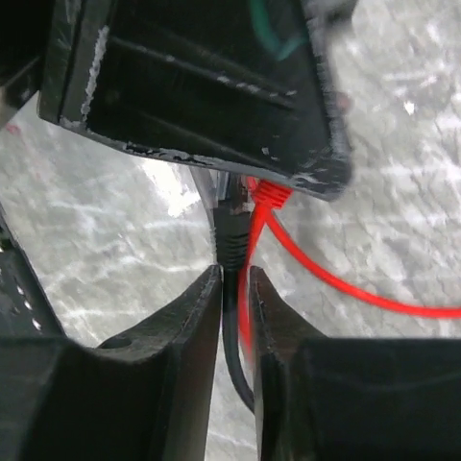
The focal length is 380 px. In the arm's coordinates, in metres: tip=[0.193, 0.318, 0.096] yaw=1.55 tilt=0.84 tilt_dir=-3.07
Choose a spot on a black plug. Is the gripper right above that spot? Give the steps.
Black plug: pixel (232, 230)
Where the gripper would land: (233, 275)
Gap right in the image ~ 0.003 m
Gap up in the image ~ 0.019 m
Image right, in the arm's axes = (cos(yaw), sin(yaw)) = (cos(1.55), sin(1.55)) = (0.021, 1.000)
Image up, in the arm's axes = (-sin(yaw), cos(yaw)) = (-1.000, 0.021)
Move = gap right * image right + gap up * image up = 0.003 * (0.021, 1.000) + 0.019 * (-1.000, 0.021) = (-0.019, 0.003) m
Target = tip + move = (0.193, 0.318) + (-0.019, 0.003) = (0.174, 0.321) m
Length of the move = sqrt((-0.019)**2 + 0.003**2) = 0.019 m
Lined up (within 0.02 m)? 0.019 < 0.02, so yes
